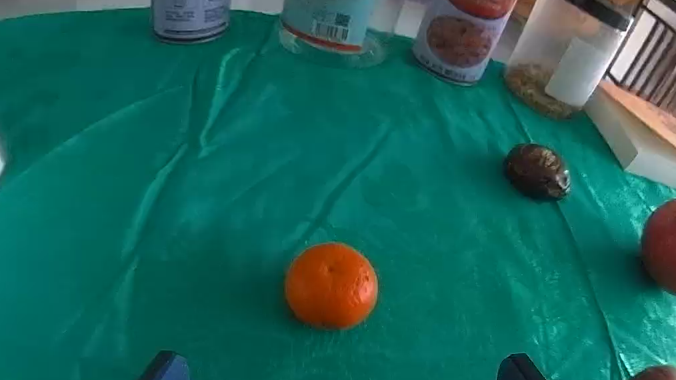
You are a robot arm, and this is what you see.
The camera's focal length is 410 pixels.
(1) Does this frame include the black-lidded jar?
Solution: Yes
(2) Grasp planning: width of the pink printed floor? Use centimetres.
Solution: Pink printed floor not found
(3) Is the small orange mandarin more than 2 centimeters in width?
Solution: Yes
